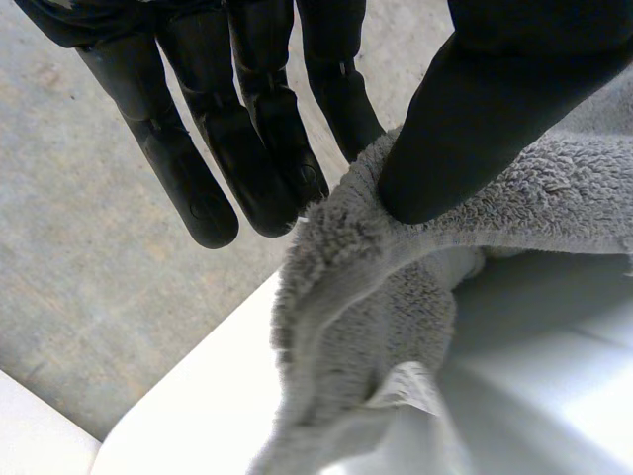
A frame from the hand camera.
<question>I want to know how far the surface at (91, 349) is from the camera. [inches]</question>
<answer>Approximately 22.2 inches.</answer>
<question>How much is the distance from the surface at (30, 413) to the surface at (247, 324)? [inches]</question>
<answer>Approximately 11.9 inches.</answer>
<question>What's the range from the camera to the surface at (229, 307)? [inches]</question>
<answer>Approximately 24.3 inches.</answer>
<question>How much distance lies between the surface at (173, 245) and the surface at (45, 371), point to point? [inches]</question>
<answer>Approximately 9.8 inches.</answer>
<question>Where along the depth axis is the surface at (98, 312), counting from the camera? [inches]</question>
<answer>Approximately 22.1 inches.</answer>
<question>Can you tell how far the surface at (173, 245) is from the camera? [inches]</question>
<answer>Approximately 22.9 inches.</answer>
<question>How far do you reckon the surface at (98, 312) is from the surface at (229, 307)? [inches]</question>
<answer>Approximately 7.4 inches.</answer>
